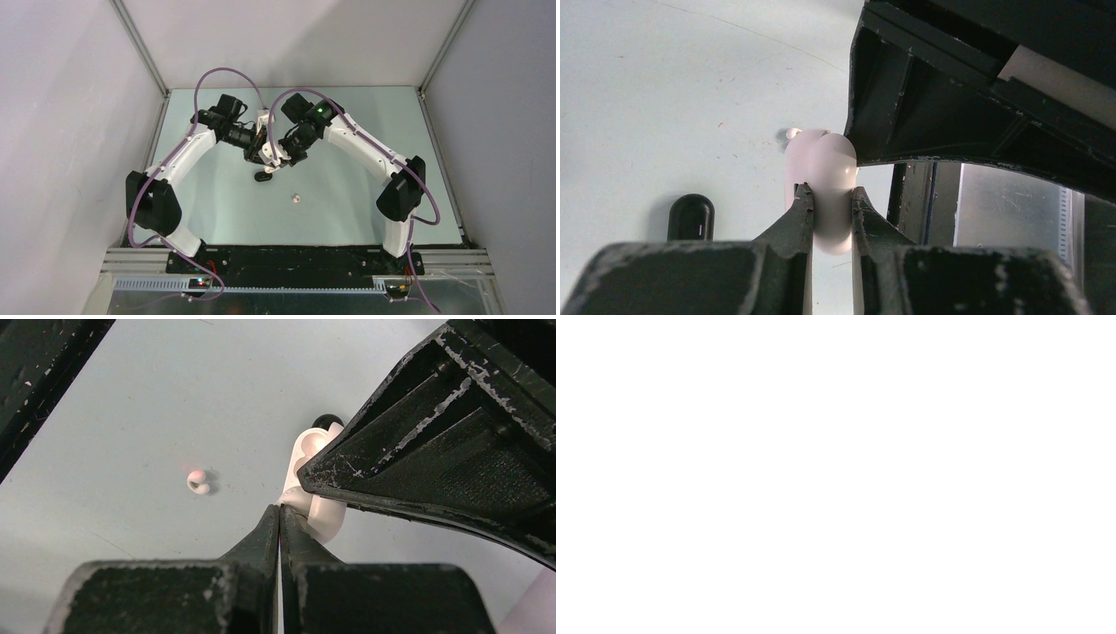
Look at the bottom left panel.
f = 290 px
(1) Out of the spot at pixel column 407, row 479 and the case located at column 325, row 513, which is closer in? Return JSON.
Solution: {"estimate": "spot at pixel column 407, row 479"}
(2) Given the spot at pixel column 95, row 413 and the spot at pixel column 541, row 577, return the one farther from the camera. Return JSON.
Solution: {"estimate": "spot at pixel column 541, row 577"}
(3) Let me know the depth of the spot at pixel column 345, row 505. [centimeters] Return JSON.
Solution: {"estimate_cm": 14}
